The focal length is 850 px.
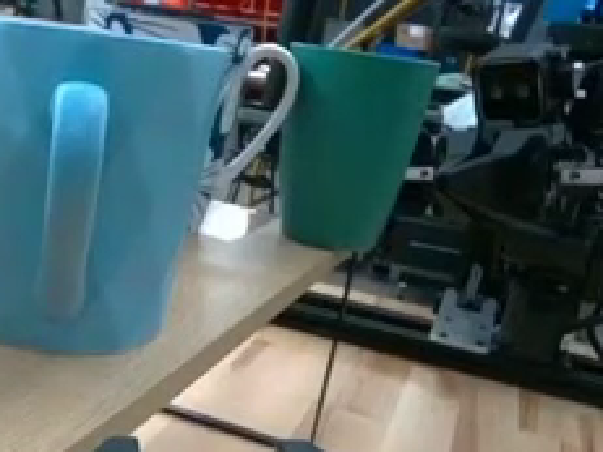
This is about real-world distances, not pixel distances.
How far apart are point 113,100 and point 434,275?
0.64 m

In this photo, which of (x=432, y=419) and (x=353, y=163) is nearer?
(x=353, y=163)

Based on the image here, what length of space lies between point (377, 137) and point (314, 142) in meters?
0.03

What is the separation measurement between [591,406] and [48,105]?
0.61 m

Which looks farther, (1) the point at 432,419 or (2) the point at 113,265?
(1) the point at 432,419

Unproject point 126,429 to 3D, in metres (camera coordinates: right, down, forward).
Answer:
(-0.050, 0.059, 0.236)

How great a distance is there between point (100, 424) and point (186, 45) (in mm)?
110

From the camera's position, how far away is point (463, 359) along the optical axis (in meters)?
0.76

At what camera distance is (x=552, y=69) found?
1.976 ft

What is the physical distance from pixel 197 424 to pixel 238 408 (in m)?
0.05

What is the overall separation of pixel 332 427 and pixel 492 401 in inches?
6.40

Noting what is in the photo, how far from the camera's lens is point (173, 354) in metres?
0.28

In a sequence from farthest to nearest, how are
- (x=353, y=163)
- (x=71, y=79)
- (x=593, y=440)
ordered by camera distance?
(x=593, y=440), (x=353, y=163), (x=71, y=79)

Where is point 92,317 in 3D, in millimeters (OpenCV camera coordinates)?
(-65, 28, 257)

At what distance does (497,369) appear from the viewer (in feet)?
2.47

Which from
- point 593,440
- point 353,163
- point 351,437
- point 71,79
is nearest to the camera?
point 71,79

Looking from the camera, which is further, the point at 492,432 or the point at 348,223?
the point at 492,432

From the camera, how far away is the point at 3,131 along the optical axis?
235 mm

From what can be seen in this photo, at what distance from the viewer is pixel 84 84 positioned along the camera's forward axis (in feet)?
0.73

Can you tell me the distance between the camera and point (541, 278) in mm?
742

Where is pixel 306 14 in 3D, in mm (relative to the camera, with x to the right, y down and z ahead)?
(0, -272, 1158)

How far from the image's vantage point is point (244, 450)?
51.7cm

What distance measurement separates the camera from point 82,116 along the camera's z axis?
0.710ft
